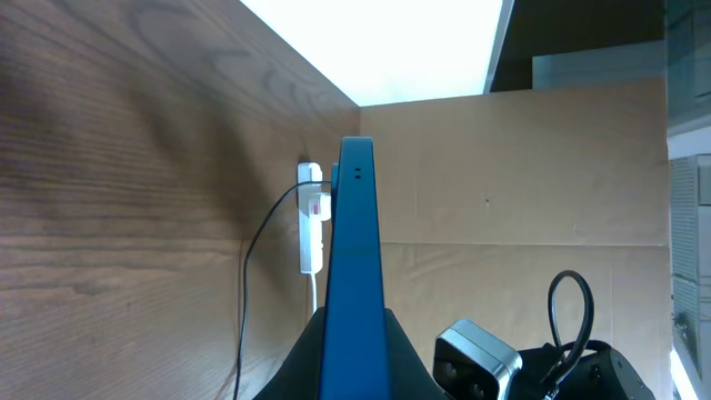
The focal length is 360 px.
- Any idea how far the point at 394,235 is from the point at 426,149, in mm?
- about 253 mm
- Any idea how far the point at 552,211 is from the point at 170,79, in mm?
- about 876 mm
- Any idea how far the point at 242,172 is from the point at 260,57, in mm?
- about 185 mm
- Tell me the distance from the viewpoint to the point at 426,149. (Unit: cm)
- about 98.8 cm
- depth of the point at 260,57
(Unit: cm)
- about 54.4 cm
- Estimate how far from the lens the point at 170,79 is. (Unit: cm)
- about 37.2 cm
